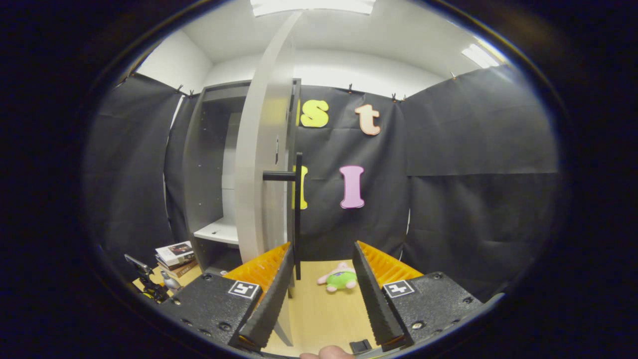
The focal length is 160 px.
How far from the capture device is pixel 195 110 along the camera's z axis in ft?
1.403

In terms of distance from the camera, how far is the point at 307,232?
96.0 centimetres

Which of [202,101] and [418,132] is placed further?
[418,132]

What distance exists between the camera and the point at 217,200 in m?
0.645

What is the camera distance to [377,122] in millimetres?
1084

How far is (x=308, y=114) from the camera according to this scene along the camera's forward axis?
1058mm

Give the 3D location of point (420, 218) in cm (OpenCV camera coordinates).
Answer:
(65.1, 25.4, 87.0)

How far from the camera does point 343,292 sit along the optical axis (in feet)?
1.854

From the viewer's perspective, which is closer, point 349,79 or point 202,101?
point 202,101

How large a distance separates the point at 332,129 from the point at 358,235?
83.9cm

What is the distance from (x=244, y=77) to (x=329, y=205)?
1.376 metres

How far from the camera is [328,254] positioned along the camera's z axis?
0.978 meters

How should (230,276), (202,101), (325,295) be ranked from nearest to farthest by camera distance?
(230,276), (202,101), (325,295)

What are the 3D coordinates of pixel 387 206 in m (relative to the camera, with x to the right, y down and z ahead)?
(0.454, 0.179, 1.018)

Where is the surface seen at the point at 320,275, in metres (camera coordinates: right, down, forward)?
(0.000, 0.557, 0.723)

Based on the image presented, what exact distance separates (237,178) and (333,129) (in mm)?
1051

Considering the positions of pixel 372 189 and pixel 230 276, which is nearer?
pixel 230 276

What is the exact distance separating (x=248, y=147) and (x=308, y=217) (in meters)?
0.904

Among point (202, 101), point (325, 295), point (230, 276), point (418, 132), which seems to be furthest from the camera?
point (418, 132)

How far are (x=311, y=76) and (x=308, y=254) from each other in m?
1.640

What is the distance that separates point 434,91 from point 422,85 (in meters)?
0.802

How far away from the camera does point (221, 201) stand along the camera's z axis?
0.682 meters

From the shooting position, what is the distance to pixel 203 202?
527mm
